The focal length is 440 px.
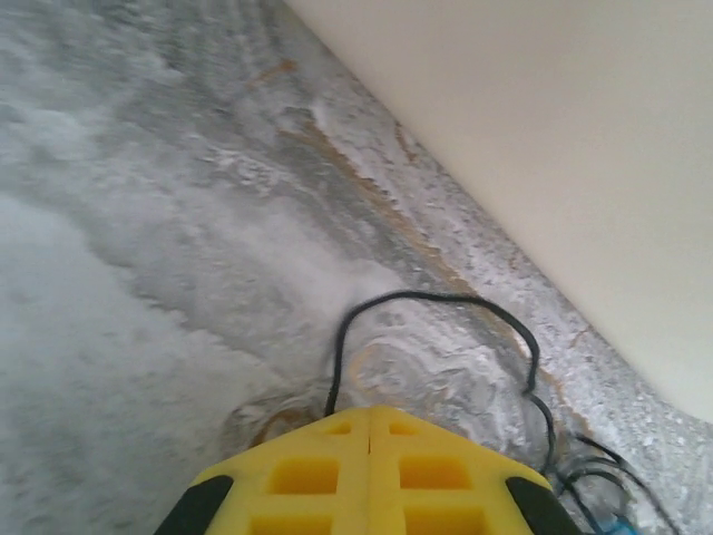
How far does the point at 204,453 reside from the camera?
80 mm

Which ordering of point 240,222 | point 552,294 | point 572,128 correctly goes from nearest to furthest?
point 572,128 → point 240,222 → point 552,294

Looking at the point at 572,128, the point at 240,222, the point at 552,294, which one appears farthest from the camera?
the point at 552,294

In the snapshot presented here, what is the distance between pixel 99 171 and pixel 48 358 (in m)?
0.032

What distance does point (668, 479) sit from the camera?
15.8cm

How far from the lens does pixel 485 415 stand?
115 mm

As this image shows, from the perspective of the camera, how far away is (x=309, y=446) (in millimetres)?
73

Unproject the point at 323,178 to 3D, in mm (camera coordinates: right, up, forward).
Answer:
(-8, 19, 94)

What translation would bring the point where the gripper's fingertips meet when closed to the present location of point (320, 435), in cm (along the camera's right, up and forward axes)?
(-0.9, 0.6, -1.6)

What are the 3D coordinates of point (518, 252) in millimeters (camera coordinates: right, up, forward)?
(44, 4, 122)

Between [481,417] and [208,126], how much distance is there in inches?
3.73

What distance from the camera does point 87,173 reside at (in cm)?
7.2

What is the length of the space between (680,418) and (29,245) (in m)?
0.205

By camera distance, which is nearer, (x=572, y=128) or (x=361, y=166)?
(x=572, y=128)

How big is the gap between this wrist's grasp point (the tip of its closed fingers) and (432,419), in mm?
21

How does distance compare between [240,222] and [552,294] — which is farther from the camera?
[552,294]

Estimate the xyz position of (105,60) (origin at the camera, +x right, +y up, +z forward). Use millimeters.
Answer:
(-44, 36, 74)

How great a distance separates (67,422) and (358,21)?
8.1 cm

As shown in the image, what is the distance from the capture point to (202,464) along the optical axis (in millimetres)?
80

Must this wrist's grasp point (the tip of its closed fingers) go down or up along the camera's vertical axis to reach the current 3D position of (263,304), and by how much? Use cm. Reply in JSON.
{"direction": "up", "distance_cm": 2.8}

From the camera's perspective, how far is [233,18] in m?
0.085

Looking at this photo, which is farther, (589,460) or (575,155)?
(589,460)

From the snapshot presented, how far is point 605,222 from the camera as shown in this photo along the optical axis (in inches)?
3.07

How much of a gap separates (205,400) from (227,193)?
3.9 centimetres

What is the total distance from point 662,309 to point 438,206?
5.3 cm

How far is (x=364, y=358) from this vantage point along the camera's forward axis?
9.7cm

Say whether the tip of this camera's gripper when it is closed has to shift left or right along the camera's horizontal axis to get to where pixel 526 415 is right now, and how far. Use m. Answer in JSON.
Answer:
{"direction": "right", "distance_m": 0.045}
